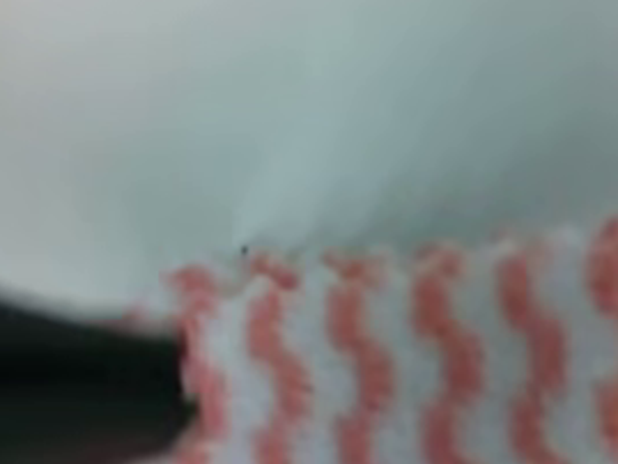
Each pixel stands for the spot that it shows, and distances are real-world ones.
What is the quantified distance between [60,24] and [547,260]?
10.7cm

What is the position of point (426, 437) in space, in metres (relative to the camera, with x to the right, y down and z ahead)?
(0.019, 0.033, 0.220)

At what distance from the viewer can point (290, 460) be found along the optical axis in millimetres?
224

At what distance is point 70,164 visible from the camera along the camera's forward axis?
26.3 centimetres

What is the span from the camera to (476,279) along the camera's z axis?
0.222 meters

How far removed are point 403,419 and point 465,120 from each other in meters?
0.054

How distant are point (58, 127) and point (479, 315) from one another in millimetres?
92

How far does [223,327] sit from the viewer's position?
0.759 ft

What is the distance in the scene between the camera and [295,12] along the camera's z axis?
254 mm

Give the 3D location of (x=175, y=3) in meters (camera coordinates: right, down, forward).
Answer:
(-0.024, -0.042, 0.262)

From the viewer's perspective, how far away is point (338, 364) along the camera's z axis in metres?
0.224

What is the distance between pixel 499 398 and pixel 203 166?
0.072m

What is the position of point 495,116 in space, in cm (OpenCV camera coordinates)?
(3.2, -2.0, 23.9)

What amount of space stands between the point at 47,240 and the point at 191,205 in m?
0.029

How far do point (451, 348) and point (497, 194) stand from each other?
0.031 metres

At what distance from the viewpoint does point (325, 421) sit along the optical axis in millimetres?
224

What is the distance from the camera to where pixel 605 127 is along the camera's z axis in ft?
0.762

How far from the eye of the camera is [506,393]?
218 mm
